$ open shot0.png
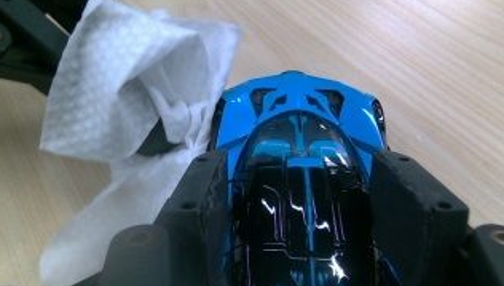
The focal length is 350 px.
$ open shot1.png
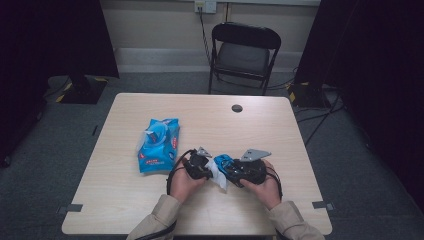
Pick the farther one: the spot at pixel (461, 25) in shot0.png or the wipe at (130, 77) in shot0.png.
The spot at pixel (461, 25) in shot0.png.
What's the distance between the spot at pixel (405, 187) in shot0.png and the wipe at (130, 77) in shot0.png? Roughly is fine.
~9 centimetres.
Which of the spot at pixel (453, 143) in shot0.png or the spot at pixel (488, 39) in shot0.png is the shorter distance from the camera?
The spot at pixel (453, 143) in shot0.png.
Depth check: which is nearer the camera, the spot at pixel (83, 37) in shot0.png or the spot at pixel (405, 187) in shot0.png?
The spot at pixel (405, 187) in shot0.png.
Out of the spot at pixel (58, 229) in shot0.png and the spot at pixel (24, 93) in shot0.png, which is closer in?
The spot at pixel (58, 229) in shot0.png.
